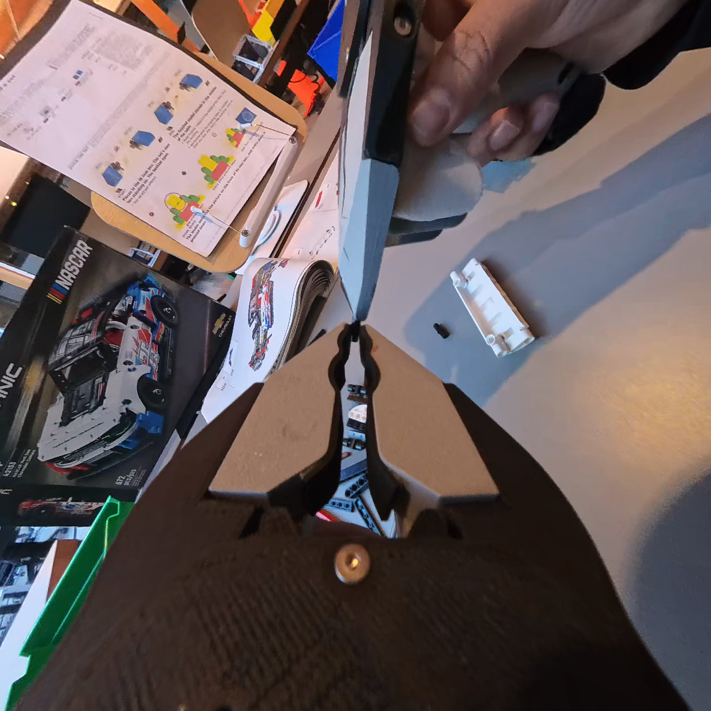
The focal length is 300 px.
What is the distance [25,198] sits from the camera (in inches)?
43.82

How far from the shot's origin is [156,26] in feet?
14.579

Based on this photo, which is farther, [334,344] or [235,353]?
[235,353]

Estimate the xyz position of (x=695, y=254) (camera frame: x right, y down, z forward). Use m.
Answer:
(0.182, -0.054, 0.160)

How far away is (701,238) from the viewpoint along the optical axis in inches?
6.33

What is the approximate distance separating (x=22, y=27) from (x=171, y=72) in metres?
7.548

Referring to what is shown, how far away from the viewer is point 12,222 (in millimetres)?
1110

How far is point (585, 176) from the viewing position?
218 mm

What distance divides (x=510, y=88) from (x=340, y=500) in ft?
0.916

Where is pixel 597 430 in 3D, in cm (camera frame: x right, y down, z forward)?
(12.9, 4.0, 15.9)

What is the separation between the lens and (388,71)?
97 mm

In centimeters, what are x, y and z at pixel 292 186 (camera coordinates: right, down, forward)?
(-13.6, -36.4, 64.5)

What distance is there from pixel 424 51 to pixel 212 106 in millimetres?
552

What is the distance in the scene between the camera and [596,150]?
0.220 metres

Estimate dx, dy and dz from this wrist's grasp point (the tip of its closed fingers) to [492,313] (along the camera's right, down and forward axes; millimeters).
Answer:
(102, -17, 69)

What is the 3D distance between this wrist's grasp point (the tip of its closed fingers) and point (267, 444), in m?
0.088

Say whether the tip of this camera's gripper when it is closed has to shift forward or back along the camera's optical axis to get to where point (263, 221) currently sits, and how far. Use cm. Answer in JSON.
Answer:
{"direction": "forward", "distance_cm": 36.3}

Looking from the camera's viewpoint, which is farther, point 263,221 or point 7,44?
point 7,44

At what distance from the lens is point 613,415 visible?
157mm

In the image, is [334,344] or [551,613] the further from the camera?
[334,344]

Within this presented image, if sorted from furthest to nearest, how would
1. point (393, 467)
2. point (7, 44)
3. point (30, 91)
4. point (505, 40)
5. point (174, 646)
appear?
point (7, 44), point (30, 91), point (505, 40), point (393, 467), point (174, 646)

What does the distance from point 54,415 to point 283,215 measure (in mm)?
521

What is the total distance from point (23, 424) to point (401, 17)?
0.650 m

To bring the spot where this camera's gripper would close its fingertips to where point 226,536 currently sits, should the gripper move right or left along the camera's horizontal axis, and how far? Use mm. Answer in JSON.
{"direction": "left", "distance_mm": 24}

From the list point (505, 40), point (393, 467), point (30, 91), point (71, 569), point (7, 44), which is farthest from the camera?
point (7, 44)

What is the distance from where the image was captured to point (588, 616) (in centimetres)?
4.7

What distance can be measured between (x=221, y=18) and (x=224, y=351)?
1951mm
